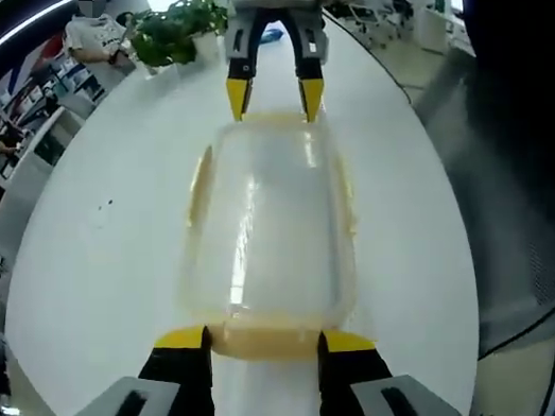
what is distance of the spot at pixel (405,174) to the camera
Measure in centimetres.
I'd say 28.4 cm.

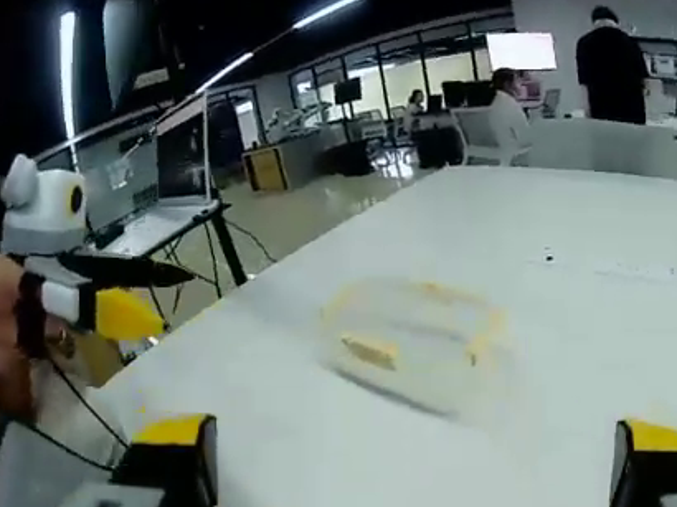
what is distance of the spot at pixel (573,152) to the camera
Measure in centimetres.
I'd say 85.8 cm.

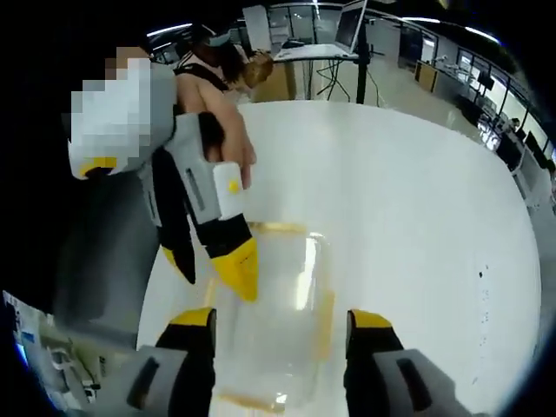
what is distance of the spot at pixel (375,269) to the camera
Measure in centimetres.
I'd say 21.5 cm.

